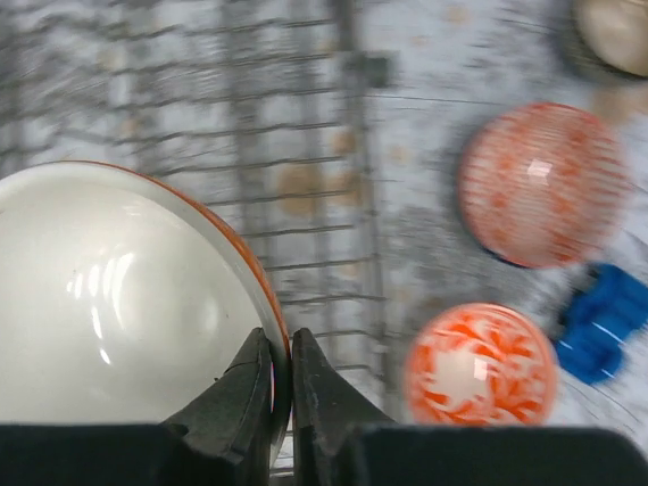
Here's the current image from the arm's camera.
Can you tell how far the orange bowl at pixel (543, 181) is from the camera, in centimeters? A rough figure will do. 39
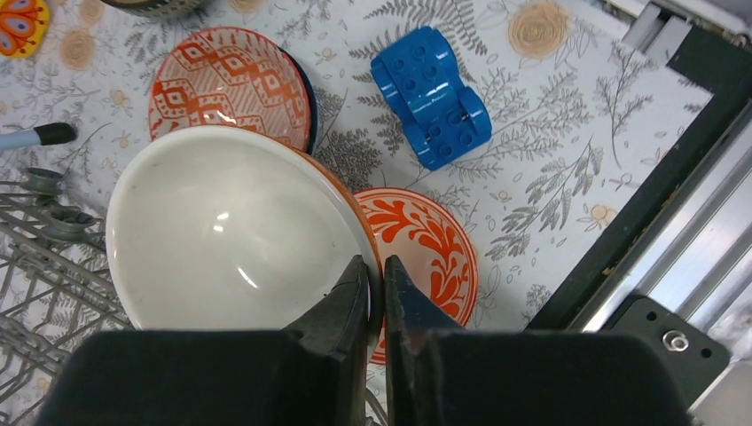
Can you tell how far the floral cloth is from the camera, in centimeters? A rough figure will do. 27
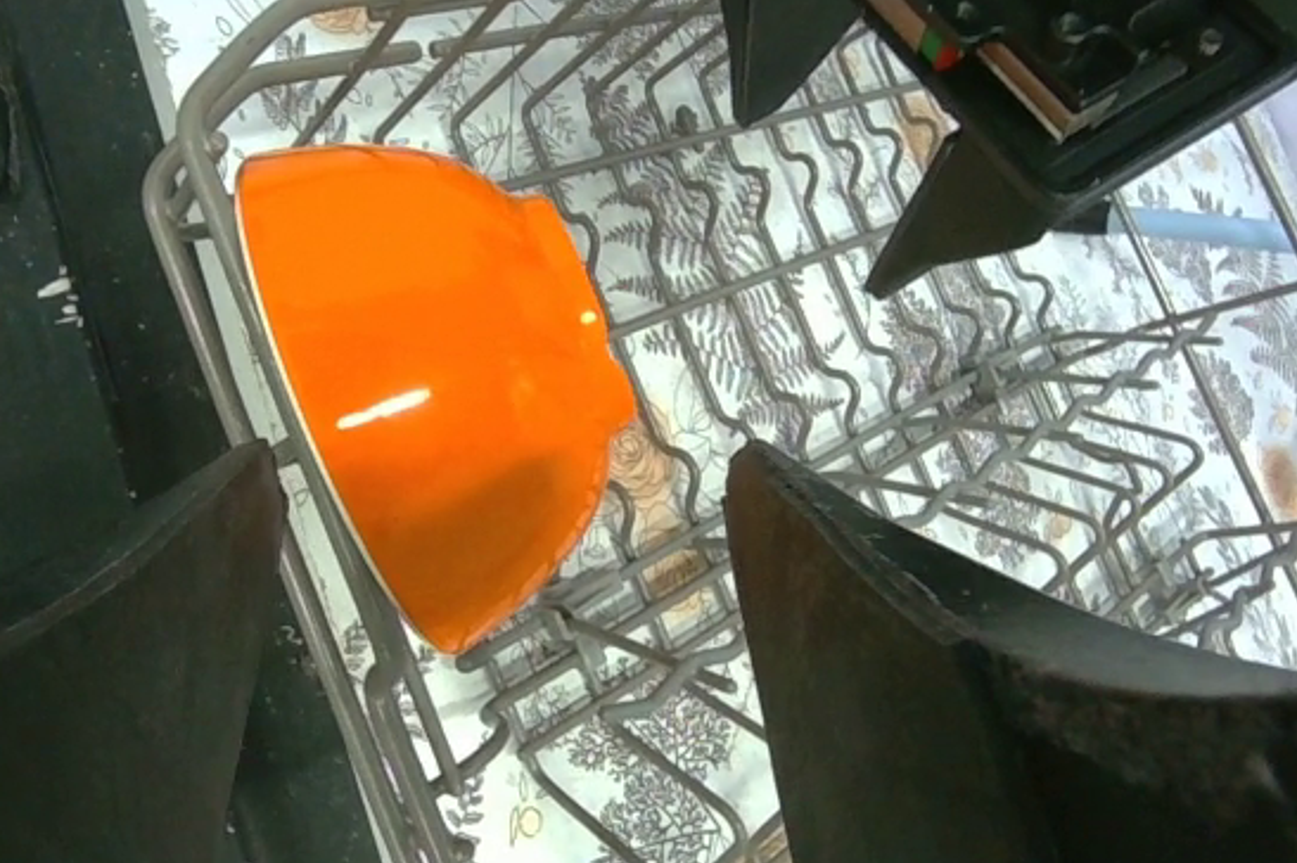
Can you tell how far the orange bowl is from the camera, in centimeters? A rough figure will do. 18
